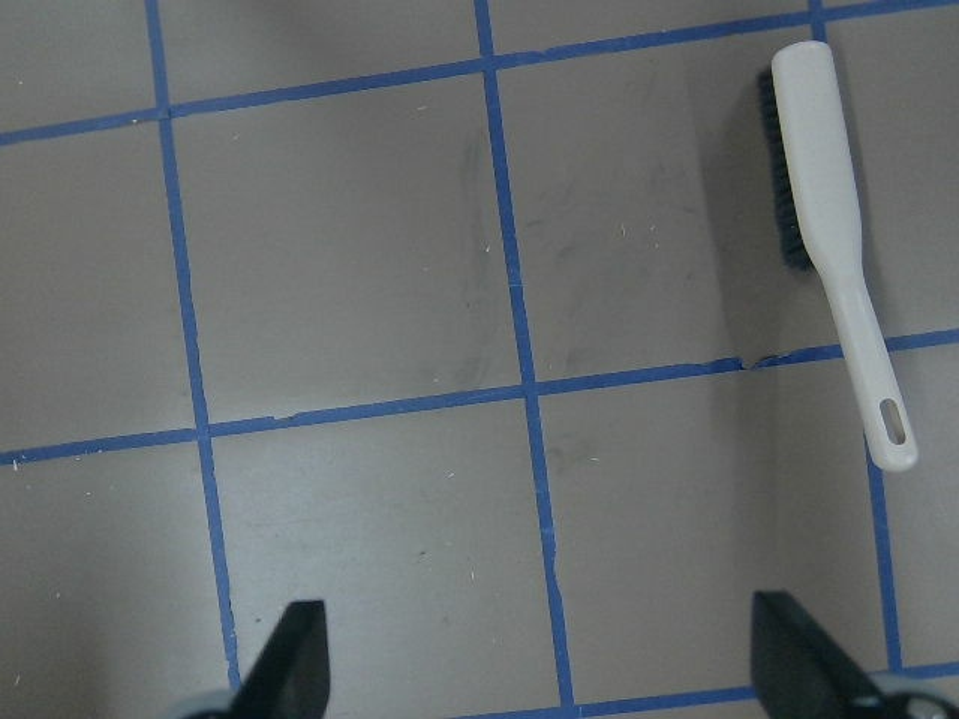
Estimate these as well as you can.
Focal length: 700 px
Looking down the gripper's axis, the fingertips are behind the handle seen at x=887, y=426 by ten inches.
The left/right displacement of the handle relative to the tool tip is nine inches right.
